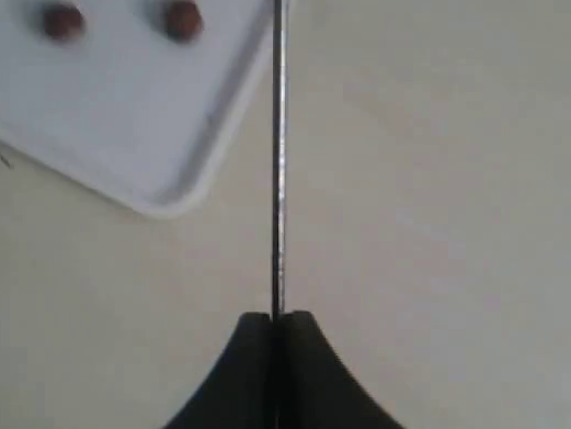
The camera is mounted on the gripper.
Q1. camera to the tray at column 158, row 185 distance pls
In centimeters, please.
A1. 33.8 centimeters, roughly.

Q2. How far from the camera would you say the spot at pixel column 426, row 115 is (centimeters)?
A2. Roughly 36.0 centimeters.

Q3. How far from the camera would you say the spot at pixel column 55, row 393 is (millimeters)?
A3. About 317 millimeters from the camera.

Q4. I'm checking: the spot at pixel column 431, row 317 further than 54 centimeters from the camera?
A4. No

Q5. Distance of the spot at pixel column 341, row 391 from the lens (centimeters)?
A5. Somewhere near 8.5 centimeters.

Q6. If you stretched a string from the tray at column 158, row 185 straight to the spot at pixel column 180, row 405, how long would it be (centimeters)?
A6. They're about 13.2 centimeters apart.

